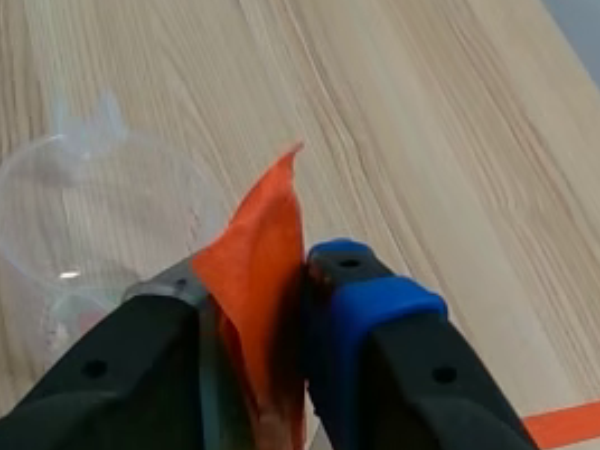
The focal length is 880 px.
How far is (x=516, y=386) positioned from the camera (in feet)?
1.515

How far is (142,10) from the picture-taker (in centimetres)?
58.3

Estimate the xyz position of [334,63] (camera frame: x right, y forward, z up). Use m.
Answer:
(0.024, 0.592, 0.108)

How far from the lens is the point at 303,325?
125 millimetres

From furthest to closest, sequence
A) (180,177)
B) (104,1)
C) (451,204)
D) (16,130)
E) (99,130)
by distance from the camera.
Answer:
(104,1) > (451,204) > (16,130) > (180,177) > (99,130)

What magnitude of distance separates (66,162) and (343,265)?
11.86 inches

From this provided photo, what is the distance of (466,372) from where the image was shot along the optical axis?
0.090m

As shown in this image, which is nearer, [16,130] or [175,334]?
[175,334]

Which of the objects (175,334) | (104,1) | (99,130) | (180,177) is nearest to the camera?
(175,334)

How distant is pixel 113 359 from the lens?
0.304 ft

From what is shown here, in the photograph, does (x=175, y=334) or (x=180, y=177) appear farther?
(x=180, y=177)

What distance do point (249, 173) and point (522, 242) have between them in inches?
6.70

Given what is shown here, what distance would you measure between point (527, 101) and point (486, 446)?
565 mm

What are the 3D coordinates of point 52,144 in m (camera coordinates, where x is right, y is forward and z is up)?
(-0.106, 0.389, 0.034)

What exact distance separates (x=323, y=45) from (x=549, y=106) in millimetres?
165

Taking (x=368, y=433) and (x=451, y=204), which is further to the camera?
(x=451, y=204)

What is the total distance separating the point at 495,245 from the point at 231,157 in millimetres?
166

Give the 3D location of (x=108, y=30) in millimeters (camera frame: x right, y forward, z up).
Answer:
(-119, 566, 122)

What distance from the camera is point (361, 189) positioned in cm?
52.7

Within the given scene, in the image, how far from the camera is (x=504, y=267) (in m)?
0.513

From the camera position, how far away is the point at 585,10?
92.6 centimetres

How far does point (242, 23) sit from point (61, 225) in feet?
0.679

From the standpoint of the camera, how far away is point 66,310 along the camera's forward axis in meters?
0.425
